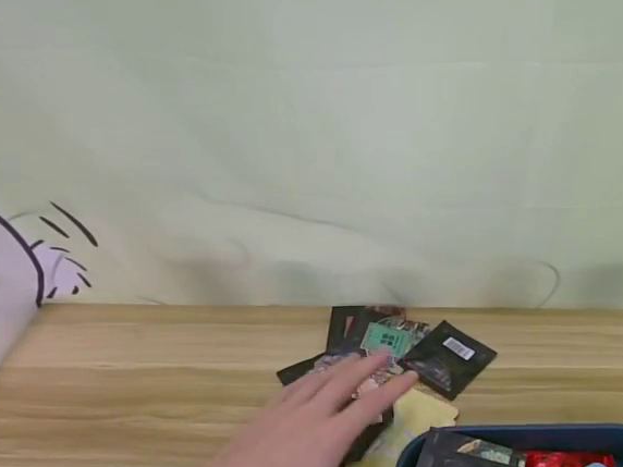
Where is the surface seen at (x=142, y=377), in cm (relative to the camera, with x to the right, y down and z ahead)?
(-18.4, 18.1, 66.5)

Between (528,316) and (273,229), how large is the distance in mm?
318

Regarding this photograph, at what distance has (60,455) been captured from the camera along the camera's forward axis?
598 mm

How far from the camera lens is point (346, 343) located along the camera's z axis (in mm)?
643

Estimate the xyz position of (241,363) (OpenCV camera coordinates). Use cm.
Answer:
(-7.8, 16.4, 65.4)

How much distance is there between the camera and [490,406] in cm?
55.0

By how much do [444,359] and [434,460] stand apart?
0.555 feet

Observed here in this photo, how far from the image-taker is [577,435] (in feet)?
1.470

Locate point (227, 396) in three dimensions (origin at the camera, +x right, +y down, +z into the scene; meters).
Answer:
(-0.089, 0.195, 0.621)

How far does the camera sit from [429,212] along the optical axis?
56.6 centimetres

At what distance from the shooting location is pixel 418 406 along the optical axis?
56.1cm

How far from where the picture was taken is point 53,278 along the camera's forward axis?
0.757 meters

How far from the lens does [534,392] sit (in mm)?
552

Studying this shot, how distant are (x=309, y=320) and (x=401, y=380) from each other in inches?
10.48

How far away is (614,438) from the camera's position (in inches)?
17.31

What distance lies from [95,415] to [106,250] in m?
0.201
